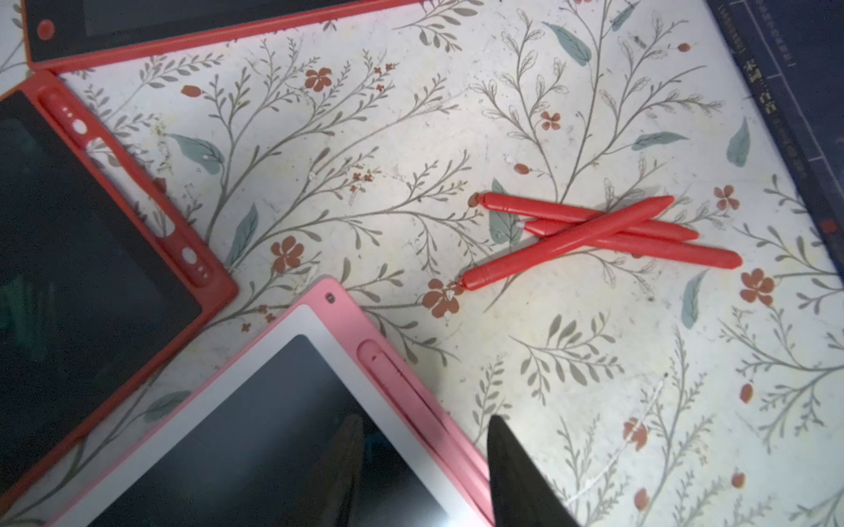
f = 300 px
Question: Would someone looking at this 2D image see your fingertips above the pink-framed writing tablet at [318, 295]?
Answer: Nope.

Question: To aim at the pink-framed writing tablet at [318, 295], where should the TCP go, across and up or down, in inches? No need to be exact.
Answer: left 2, then up 1

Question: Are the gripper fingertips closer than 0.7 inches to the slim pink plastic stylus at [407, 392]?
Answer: Nope.

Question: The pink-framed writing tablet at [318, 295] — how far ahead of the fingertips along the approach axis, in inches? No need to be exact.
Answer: 2

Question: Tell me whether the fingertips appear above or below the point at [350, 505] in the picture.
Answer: Above.

